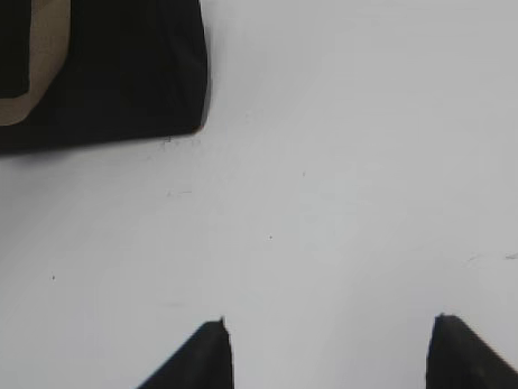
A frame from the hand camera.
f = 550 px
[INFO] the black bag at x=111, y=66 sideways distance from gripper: 15.5 cm to the left
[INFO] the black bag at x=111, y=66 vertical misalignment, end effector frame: 2.6 cm up
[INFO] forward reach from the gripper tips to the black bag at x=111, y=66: 33.0 cm
